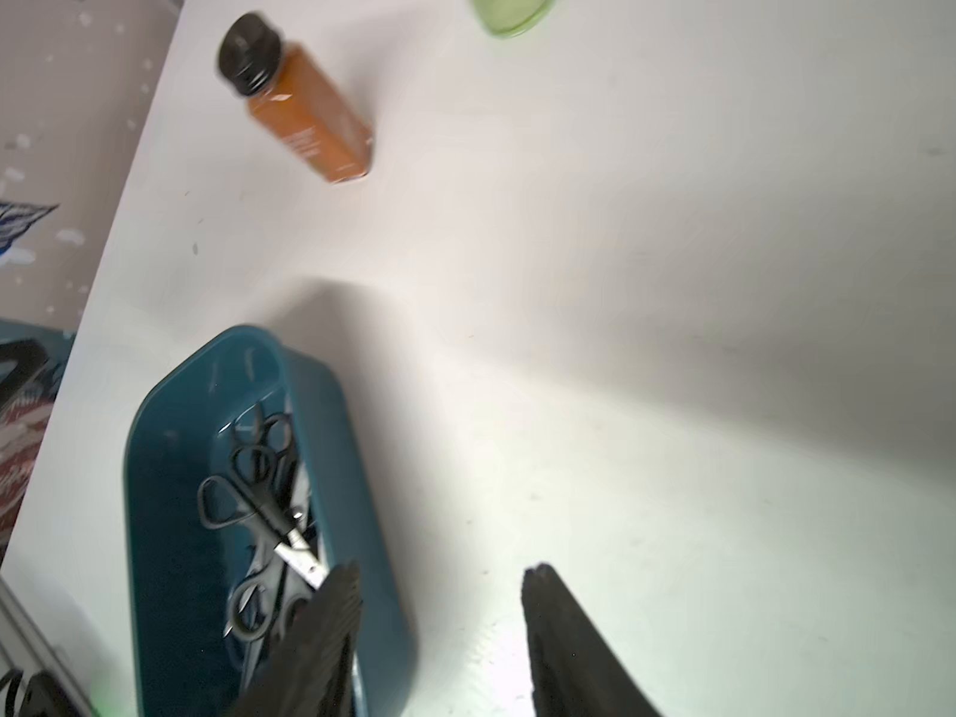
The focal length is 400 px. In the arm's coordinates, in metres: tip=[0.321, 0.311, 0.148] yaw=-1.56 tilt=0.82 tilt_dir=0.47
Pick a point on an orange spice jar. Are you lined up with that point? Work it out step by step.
Orange spice jar: pixel (298, 106)
Where the gripper would land, going straight down: (542, 521)
Error right in the picture ≈ -0.124 m
Error up in the picture ≈ 0.234 m
Picture right, in the arm's axes = (cos(yaw), sin(yaw)) = (cos(-1.56), sin(-1.56)) = (0.011, -1.000)
Picture up, in the arm's axes = (-sin(yaw), cos(yaw)) = (1.000, 0.011)
Move = error right * picture right + error up * picture up = -0.124 * (0.011, -1.000) + 0.234 * (1.000, 0.011) = (0.233, 0.127) m
Goal = tip + move = (0.321, 0.311) + (0.233, 0.127) = (0.554, 0.438) m
Distance to move = sqrt(0.233^2 + 0.127^2) = 0.265 m
Lined up (within 0.02 m)? 0.265 >= 0.02, so no
